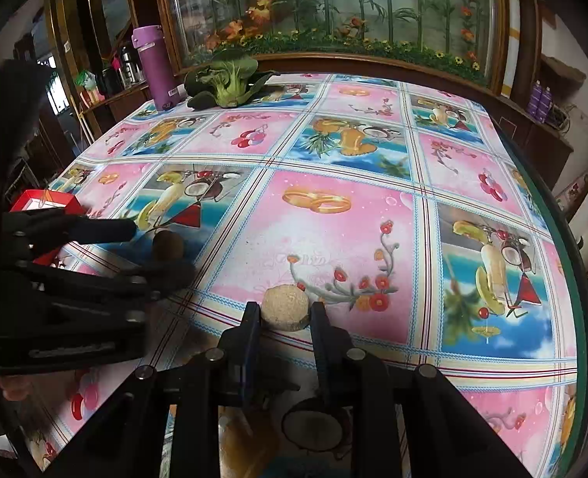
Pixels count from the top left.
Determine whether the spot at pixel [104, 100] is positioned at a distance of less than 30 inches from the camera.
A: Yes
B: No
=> B
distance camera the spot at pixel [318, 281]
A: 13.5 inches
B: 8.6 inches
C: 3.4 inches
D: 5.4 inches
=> D
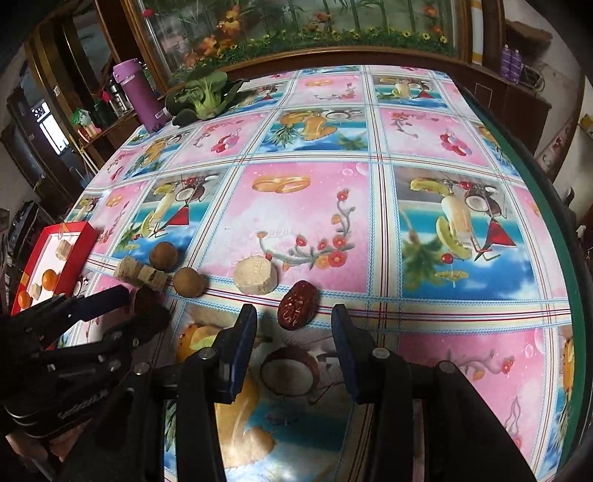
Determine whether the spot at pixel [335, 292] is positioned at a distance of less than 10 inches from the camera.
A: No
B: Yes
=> B
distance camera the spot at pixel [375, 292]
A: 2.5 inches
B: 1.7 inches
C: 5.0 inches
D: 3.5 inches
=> C
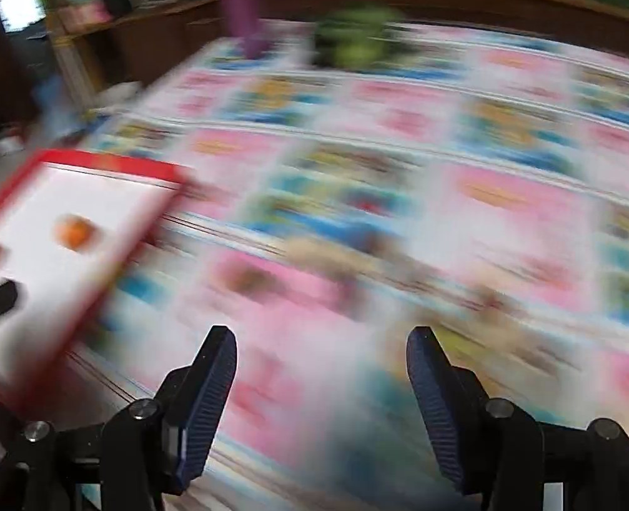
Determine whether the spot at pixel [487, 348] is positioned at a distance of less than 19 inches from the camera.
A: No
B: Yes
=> B
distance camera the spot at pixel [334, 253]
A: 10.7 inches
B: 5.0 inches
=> A
